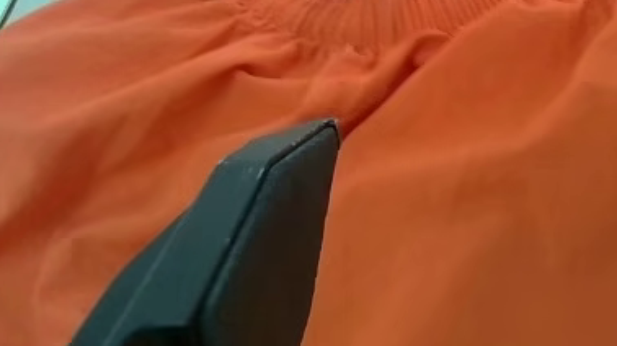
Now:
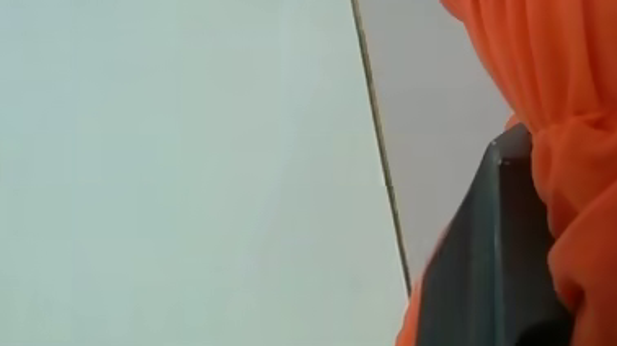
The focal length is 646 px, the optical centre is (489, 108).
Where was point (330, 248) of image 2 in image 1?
out of view
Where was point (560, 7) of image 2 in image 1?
moved
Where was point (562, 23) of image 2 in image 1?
moved
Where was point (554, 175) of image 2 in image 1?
moved
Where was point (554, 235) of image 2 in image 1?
on the gripper
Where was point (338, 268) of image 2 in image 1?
out of view
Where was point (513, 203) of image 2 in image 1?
on the gripper
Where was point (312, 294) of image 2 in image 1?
out of view
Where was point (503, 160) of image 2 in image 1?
on the gripper
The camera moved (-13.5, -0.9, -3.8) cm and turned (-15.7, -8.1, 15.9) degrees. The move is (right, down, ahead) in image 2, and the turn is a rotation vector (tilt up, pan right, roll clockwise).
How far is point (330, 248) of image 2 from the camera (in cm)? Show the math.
Match in image 1: out of view, so can't triangulate
Depth by eye ~ 35.6 cm
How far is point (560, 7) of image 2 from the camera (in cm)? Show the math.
Match in image 1: it moved, so can't triangulate
Depth by eye ~ 6.5 cm
